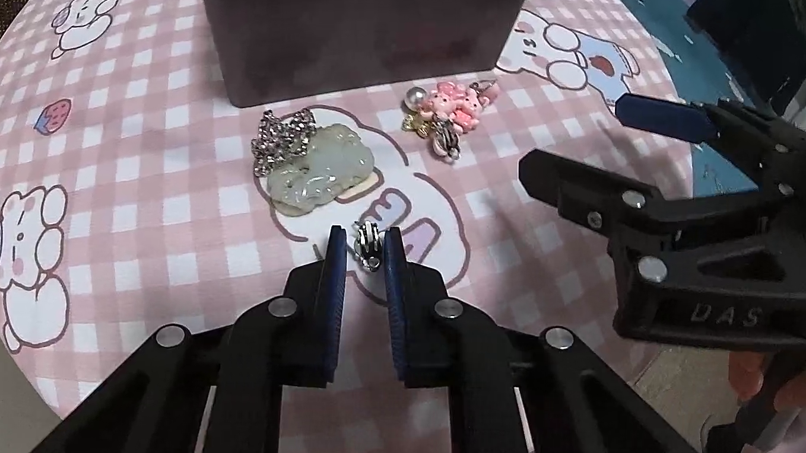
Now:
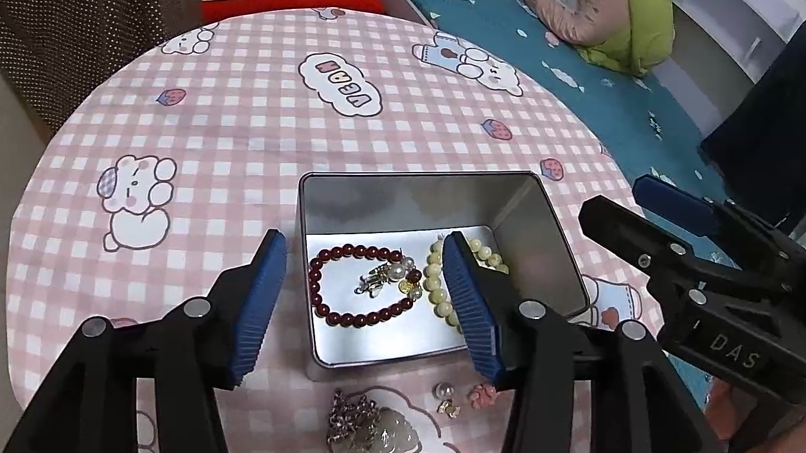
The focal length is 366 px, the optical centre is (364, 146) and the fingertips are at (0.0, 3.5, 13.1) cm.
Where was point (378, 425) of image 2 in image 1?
[315, 139]
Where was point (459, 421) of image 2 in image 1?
[431, 145]
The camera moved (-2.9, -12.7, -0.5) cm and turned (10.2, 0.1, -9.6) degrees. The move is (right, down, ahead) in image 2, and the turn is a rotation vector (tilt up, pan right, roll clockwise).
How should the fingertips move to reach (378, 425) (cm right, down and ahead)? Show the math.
Match in image 1: (315, 139)
Lens distortion: too large to triangulate
Estimated depth: about 15.0 cm
Right of the camera: about 0.8 cm
Down from the camera: about 14.7 cm
From the fingertips = (right, down, depth) - fingertips = (0.8, 14.7, 15.0) - (0.0, 3.5, 13.1) = (0.8, 11.2, 1.9) cm
If I closed now, would that point be between the fingertips? no
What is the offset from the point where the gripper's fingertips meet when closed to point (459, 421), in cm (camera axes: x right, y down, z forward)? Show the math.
Match in image 1: (431, 145)
Lens distortion: too large to triangulate
Estimated depth: about 16.1 cm
Right of the camera: about 5.5 cm
Down from the camera: about 15.9 cm
From the fingertips = (right, down, depth) - fingertips = (5.5, 15.9, 16.1) - (0.0, 3.5, 13.1) = (5.5, 12.4, 3.0) cm
If I closed now, would that point be between the fingertips? no
